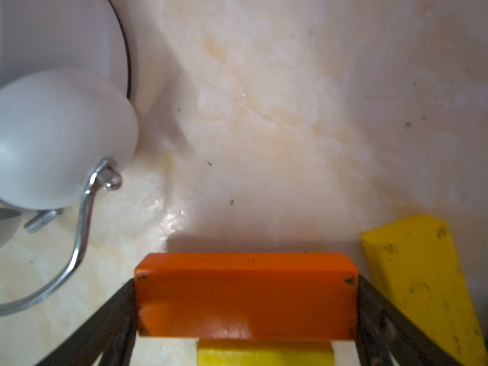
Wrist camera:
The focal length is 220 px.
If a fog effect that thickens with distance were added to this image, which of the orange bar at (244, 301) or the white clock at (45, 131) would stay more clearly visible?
The white clock.
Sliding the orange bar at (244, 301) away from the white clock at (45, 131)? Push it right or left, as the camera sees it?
Right.
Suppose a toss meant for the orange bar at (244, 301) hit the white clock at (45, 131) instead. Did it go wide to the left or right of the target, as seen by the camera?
Left.
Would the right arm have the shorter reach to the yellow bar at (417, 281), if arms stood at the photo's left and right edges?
Yes.
